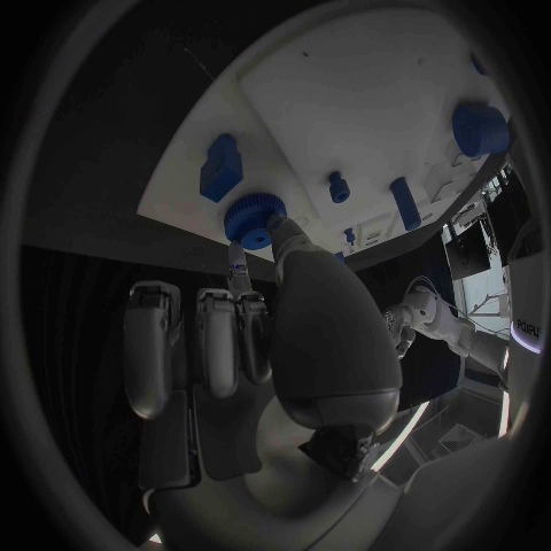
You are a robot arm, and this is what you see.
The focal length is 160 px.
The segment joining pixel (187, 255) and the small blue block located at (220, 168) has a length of 16.5 cm.
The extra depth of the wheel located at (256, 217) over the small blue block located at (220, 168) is 6.7 cm.
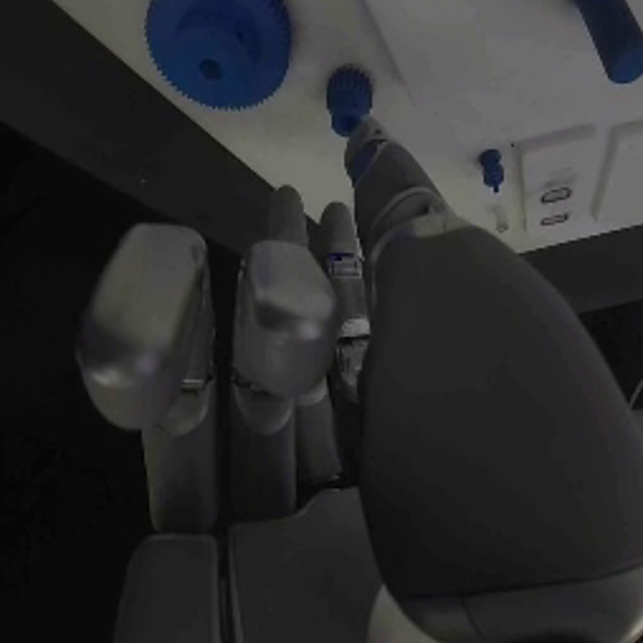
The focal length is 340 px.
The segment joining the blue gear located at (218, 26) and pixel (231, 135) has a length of 7.9 cm.
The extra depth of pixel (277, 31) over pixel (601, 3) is 5.1 cm.
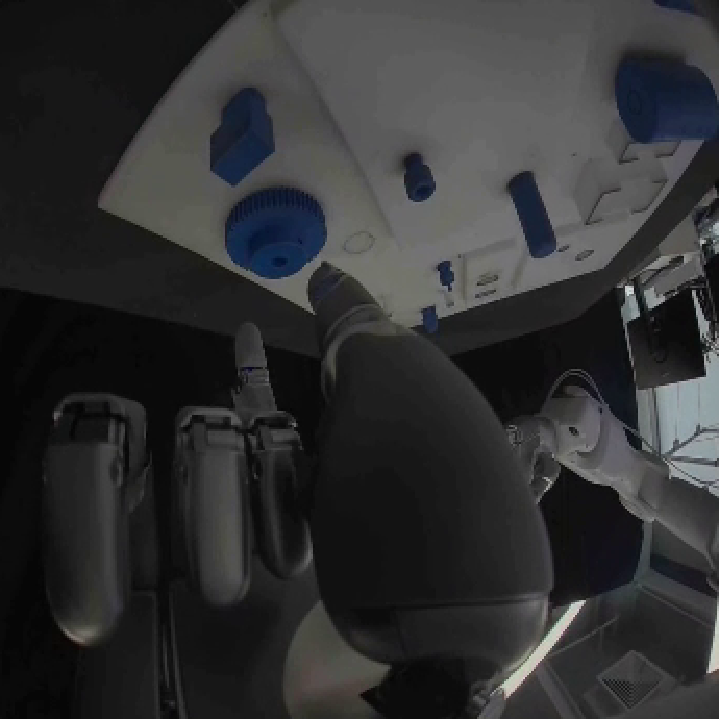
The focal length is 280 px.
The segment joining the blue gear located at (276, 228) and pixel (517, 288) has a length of 31.9 cm.
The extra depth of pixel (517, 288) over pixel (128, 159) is 25.3 cm.
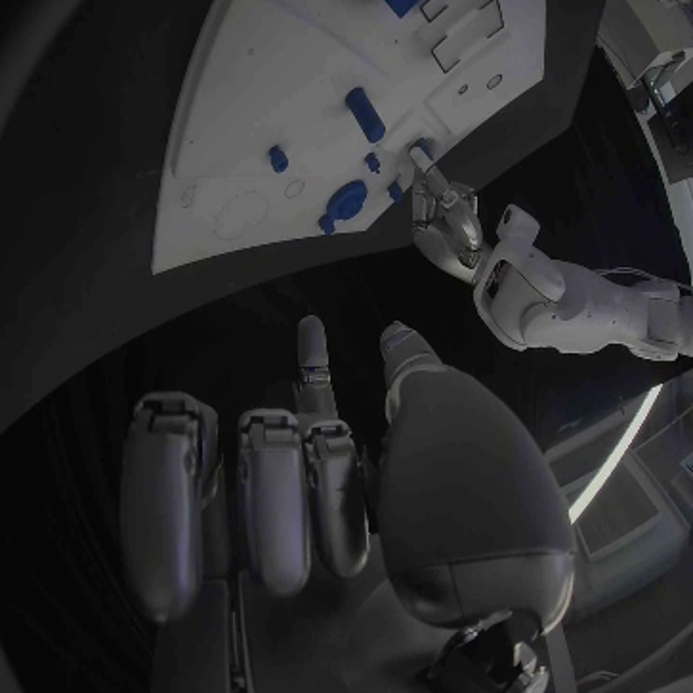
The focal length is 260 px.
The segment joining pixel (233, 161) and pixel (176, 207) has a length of 6.0 cm.
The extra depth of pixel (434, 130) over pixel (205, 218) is 7.0 cm.
